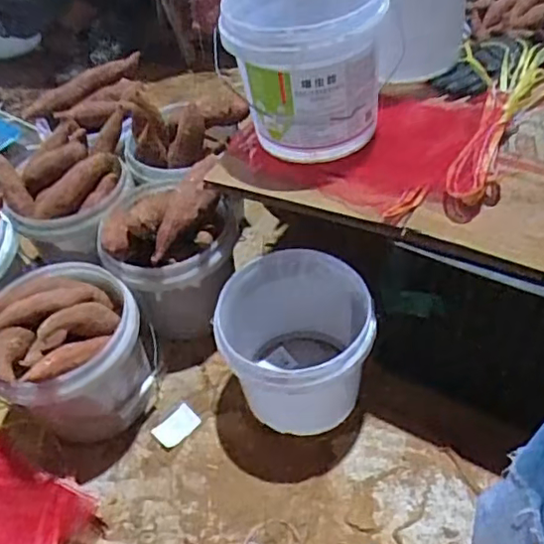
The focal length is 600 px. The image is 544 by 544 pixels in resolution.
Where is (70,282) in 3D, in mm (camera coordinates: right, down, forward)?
(-295, 15, 884)

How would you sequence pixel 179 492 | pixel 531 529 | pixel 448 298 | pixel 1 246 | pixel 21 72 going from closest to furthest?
pixel 531 529 → pixel 448 298 → pixel 179 492 → pixel 1 246 → pixel 21 72

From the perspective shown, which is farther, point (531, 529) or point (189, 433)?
point (189, 433)

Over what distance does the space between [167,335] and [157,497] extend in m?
0.267

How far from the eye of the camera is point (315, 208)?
2.582 feet

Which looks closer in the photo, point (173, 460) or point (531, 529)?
point (531, 529)

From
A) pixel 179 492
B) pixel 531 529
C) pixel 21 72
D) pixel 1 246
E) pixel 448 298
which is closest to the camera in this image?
pixel 531 529

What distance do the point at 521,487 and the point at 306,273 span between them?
0.429 meters

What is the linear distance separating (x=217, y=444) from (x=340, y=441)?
0.592 ft

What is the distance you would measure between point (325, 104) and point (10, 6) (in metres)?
1.471

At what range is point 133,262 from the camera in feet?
2.890

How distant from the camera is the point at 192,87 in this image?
1770 mm

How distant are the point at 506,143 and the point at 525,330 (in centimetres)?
26.0

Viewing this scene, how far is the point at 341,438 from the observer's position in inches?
34.90

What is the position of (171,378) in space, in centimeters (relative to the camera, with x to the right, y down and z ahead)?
(-16.4, 17.3, 98.0)

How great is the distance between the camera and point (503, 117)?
32.24 inches

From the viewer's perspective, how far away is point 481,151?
0.769 m

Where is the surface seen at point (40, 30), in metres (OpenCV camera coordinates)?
(-0.748, -0.780, 1.932)

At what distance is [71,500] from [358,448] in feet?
1.317

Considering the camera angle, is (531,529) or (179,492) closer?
(531,529)

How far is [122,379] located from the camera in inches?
34.52

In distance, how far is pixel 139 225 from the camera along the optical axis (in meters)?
0.839

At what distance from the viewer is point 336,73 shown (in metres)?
0.738
